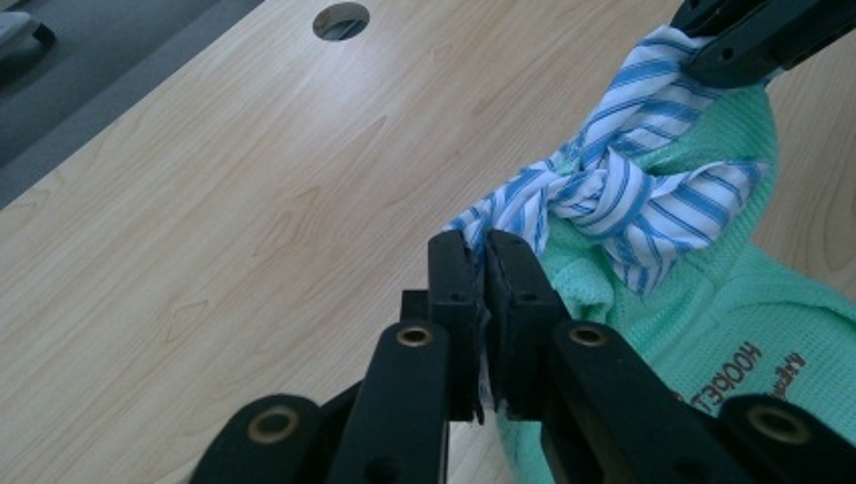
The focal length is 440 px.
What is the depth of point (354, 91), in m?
0.33
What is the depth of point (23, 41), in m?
1.29
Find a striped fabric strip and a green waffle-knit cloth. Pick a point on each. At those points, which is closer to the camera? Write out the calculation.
Striped fabric strip: at (655, 216), depth ≈ 11.4 cm
Green waffle-knit cloth: at (741, 329), depth ≈ 20.4 cm
Comparison: 11.4 < 20.4
Closer to the camera: striped fabric strip
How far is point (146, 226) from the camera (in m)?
0.29
